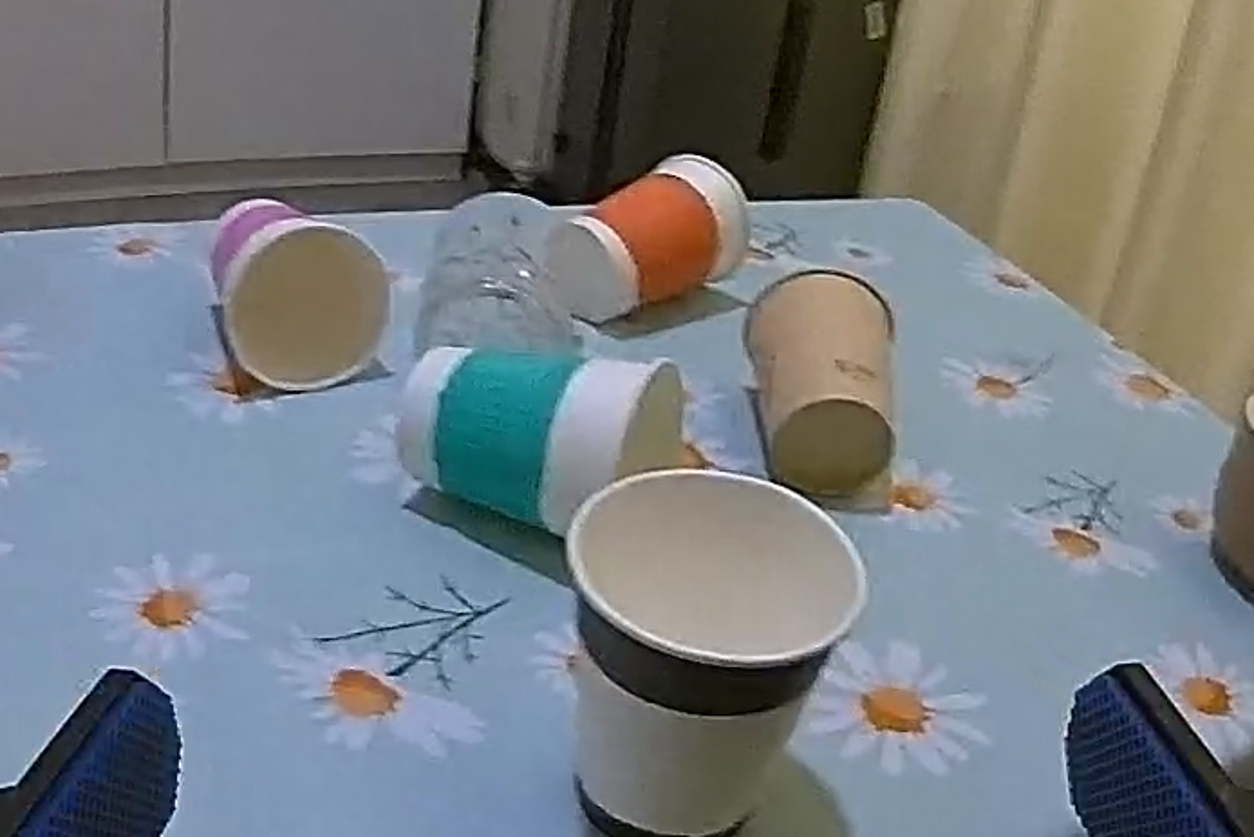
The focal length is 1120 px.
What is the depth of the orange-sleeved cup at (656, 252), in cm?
57.4
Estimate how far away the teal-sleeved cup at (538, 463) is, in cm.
40.0
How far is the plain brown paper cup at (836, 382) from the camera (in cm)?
47.3
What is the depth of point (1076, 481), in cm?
50.4
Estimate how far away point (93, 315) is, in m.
0.507
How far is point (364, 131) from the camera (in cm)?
178.9
